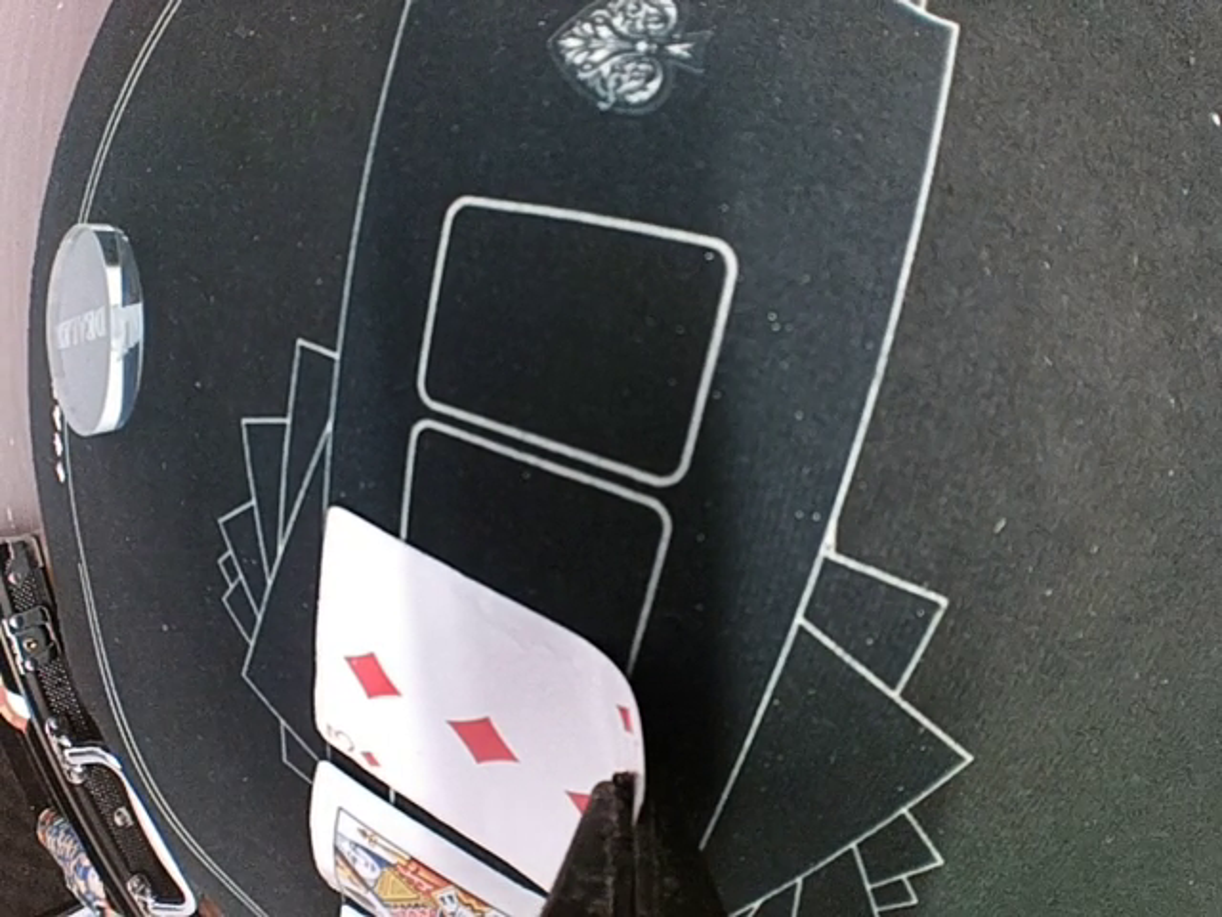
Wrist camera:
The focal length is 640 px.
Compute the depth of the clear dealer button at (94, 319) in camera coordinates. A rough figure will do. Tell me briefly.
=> The clear dealer button at (94, 319) sits about 127mm away.
